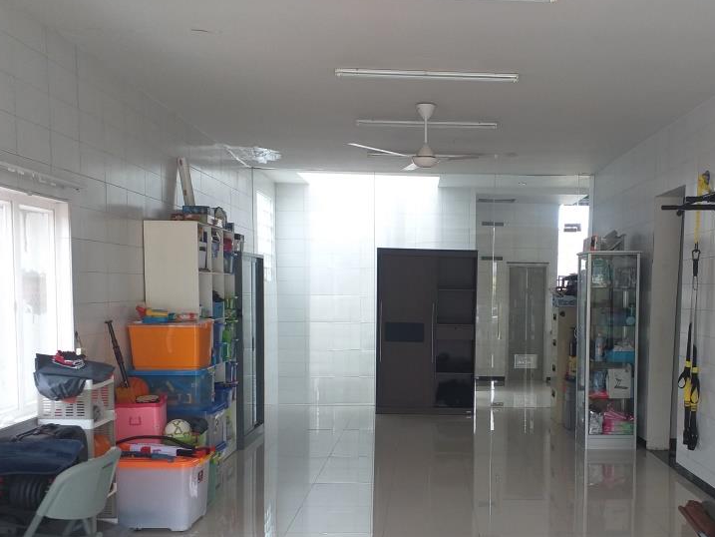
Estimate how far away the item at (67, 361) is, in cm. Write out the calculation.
Endpoints: (51, 356), (85, 365)
Actual size: about 20.0 cm
Size in pixels = sqrt((85 - 51)^2 + (365 - 356)^2) = 35 px
Focal length: about 770 px
Depth = focal length * actual size / size in pixels = 770 * 20.0 / 35 = 440.0 cm
